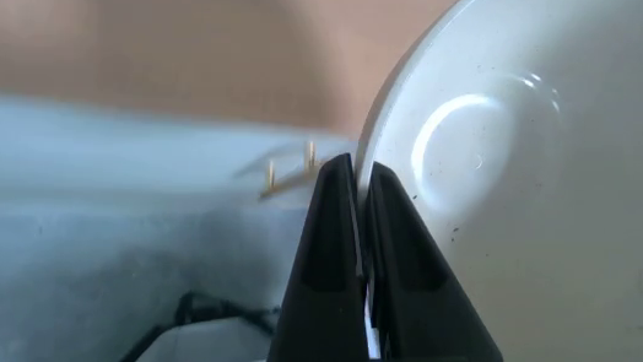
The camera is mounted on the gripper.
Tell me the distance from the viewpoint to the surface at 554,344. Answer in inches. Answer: The surface at 554,344 sits 6.6 in from the camera.
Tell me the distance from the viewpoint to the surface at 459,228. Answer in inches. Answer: The surface at 459,228 sits 7.6 in from the camera.
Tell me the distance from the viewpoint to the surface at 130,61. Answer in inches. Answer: The surface at 130,61 sits 8.6 in from the camera.
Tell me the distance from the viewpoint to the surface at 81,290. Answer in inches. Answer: The surface at 81,290 sits 32.8 in from the camera.
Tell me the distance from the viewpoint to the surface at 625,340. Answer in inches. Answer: The surface at 625,340 sits 6.4 in from the camera.
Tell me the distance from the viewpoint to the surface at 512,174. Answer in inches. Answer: The surface at 512,174 sits 7.7 in from the camera.
